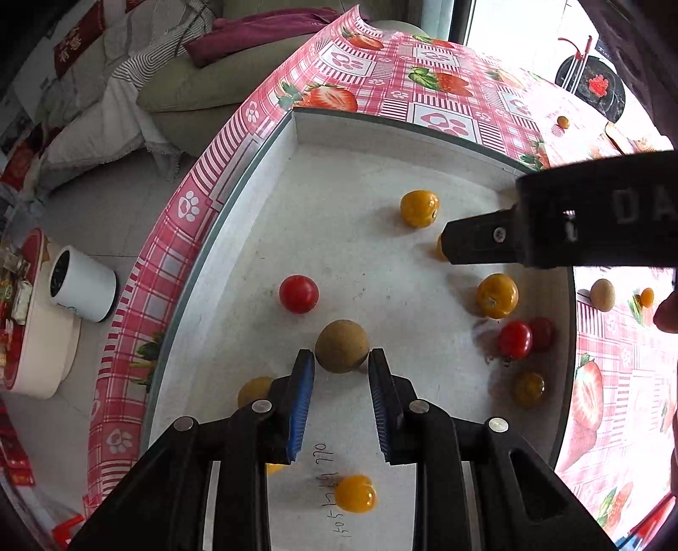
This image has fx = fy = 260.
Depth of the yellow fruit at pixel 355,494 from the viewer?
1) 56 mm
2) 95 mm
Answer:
2) 95 mm
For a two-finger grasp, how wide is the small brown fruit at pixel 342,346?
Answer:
25 mm
